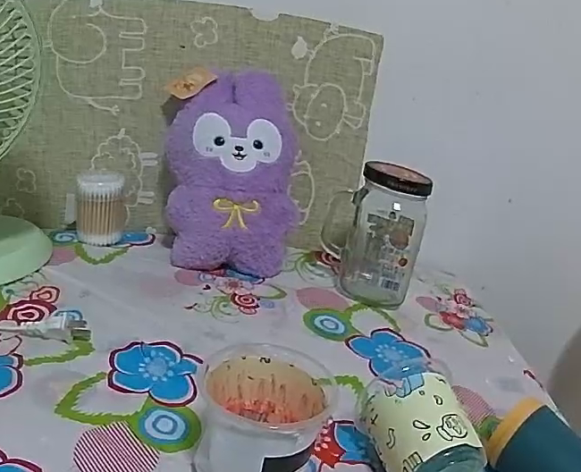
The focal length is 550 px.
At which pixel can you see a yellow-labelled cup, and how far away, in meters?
[425, 440], 0.305 meters

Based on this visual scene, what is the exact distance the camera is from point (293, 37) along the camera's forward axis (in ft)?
2.03

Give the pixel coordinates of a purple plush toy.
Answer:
(237, 172)

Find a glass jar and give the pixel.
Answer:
[384,234]

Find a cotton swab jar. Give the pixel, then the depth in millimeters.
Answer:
[103,207], 593 millimeters

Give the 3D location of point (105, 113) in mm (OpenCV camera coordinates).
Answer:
(-200, -149, 605)

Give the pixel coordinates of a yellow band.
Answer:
(509, 428)

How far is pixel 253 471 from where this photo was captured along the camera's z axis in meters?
0.27

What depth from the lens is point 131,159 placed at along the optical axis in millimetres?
629

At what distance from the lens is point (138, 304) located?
0.49 metres

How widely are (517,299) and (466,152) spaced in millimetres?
247

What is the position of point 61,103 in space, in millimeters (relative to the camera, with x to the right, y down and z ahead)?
(-247, -166, 589)

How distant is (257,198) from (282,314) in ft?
0.40

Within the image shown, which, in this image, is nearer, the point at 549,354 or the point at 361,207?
the point at 361,207

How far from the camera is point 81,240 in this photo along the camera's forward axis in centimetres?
60.6

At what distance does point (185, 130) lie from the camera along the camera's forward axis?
57.0 cm

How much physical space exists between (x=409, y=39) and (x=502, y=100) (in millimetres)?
150

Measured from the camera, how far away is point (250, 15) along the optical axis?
0.60 metres

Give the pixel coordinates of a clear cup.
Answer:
(264,428)

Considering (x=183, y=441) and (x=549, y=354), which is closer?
(x=183, y=441)

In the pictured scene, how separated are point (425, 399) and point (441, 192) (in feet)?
1.45

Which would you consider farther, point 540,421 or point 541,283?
point 541,283

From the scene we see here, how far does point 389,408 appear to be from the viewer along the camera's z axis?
33.2 cm
